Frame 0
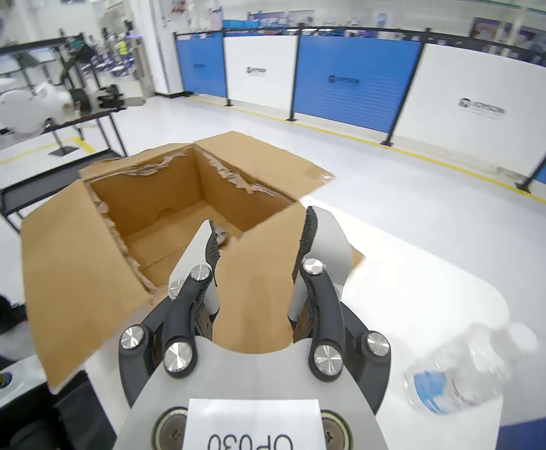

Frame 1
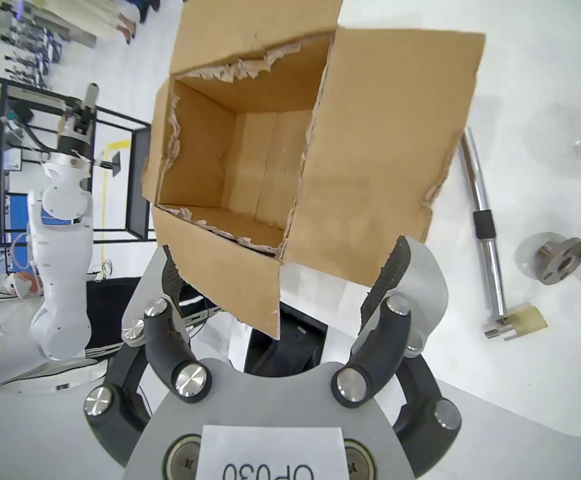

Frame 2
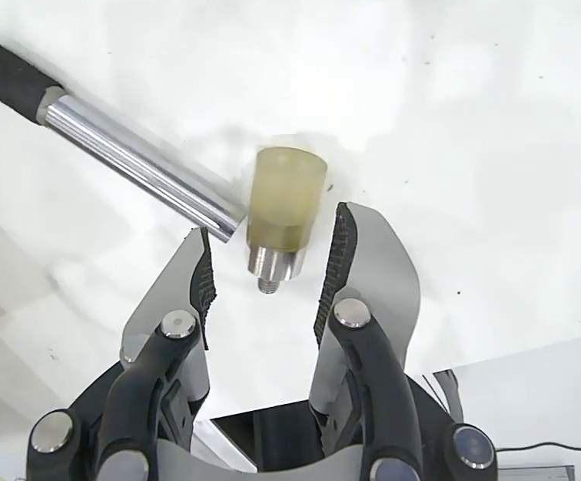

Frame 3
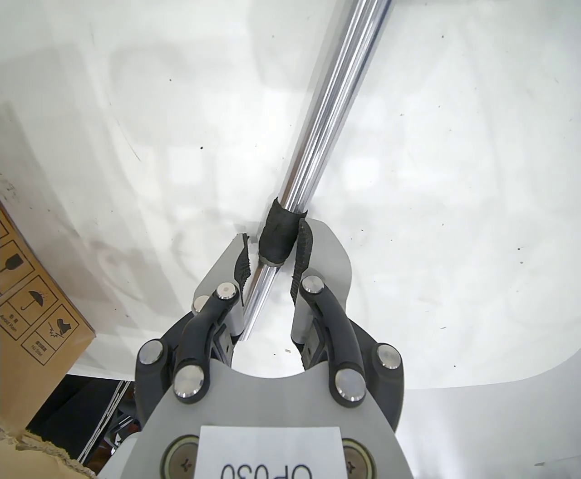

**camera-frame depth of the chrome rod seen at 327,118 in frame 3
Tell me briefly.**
Roughly 0.09 m from the viewpoint.

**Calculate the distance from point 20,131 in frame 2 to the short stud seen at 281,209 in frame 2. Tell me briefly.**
Just about 0.13 m.

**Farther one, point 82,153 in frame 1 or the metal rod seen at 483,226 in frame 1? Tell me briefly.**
The farther one is point 82,153 in frame 1.

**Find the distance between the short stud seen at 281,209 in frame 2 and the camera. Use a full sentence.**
The camera is 0.13 m from the short stud seen at 281,209 in frame 2.

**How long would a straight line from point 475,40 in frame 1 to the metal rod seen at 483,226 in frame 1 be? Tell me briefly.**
Looks like 0.19 m.

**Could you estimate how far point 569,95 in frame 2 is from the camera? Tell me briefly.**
About 0.11 m.

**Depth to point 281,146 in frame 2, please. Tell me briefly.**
Looks like 0.14 m.

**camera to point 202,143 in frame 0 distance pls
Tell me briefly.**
Maybe 0.47 m.

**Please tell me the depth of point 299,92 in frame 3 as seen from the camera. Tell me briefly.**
It's 0.09 m away.

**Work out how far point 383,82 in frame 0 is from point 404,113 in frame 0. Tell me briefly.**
Looks like 0.43 m.

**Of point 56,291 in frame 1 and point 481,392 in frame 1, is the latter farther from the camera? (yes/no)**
No.

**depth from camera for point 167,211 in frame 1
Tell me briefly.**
It's 0.39 m away.

